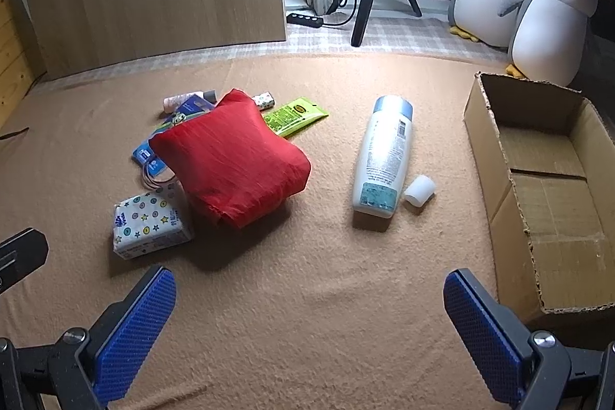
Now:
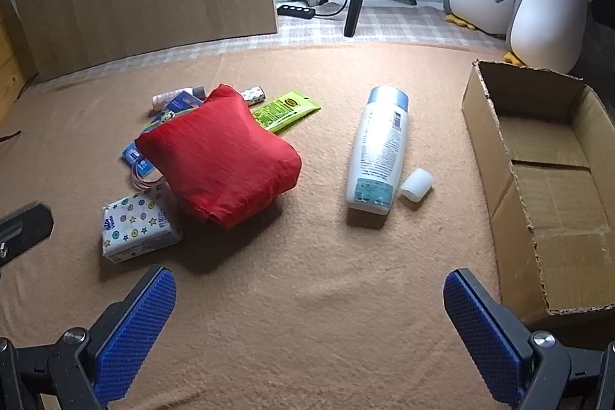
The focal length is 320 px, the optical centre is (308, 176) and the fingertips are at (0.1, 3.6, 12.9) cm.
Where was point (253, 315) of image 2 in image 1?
[261, 312]
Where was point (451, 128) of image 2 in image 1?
[453, 137]
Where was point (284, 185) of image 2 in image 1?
[293, 188]
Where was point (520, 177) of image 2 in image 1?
[518, 185]
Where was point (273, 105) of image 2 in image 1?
[283, 111]
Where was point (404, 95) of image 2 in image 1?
[409, 104]
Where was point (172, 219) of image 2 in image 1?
[184, 218]
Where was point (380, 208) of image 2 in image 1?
[385, 212]
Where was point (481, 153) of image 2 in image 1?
[481, 161]
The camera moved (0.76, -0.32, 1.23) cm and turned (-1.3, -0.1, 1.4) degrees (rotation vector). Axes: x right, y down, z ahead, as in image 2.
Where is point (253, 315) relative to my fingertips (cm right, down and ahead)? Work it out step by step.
Same point in image 1: (261, 312)
Lens distortion: too large to triangulate
Depth by eye: about 22.6 cm
Right of the camera: about -4.2 cm
Down from the camera: about 10.6 cm
Offset = (right, down, depth) - fingertips = (-4.2, 10.6, 22.6) - (0.1, 3.6, 12.9) = (-4.3, 7.0, 9.7) cm
Between the fingers? no
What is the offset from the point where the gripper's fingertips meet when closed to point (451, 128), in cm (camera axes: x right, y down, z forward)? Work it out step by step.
Same point in image 1: (453, 137)
Lens distortion: small
With the camera's turn undone = (453, 137) rotated by (1.3, 0.1, -1.4) degrees = (453, 126)
Parallax in x = 453 - 451 = 2 px, too small to triangulate
Depth by eye: about 32.2 cm
Right of the camera: about 15.7 cm
Down from the camera: about -5.3 cm
Offset = (right, down, depth) - fingertips = (15.7, -5.3, 32.2) - (0.1, 3.6, 12.9) = (15.6, -8.9, 19.3) cm
Between the fingers? no
